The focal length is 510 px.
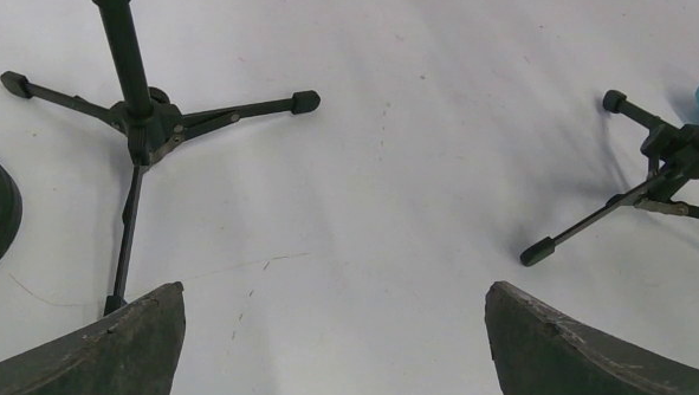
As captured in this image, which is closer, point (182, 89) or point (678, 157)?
point (678, 157)

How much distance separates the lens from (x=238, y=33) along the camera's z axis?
0.426 m

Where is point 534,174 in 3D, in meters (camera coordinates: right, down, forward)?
(0.133, -0.016, 0.371)

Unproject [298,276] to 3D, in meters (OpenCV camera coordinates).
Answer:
(-0.030, 0.046, 0.295)

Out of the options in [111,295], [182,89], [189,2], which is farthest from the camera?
[189,2]

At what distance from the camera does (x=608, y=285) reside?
0.320 meters

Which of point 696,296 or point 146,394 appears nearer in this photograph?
point 146,394

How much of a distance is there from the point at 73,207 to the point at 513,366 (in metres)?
0.276

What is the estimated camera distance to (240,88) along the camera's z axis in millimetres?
386

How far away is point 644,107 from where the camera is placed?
43.9 centimetres

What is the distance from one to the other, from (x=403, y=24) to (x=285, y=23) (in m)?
0.105

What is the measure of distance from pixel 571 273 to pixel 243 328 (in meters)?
0.207

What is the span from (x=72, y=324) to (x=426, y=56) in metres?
0.335

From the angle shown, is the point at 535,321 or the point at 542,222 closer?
the point at 535,321

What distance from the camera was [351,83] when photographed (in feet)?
1.336

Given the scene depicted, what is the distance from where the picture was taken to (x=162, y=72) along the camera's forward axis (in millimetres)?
386

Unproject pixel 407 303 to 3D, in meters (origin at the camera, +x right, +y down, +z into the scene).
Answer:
(0.034, 0.062, 0.294)

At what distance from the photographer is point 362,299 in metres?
0.291

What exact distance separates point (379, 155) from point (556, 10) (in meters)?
0.284

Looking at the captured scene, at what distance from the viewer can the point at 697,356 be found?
29.7cm

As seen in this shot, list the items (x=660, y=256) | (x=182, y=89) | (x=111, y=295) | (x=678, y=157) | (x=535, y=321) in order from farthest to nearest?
(x=182, y=89) → (x=660, y=256) → (x=678, y=157) → (x=111, y=295) → (x=535, y=321)

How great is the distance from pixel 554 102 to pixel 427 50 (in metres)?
0.114

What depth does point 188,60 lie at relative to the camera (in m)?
0.397
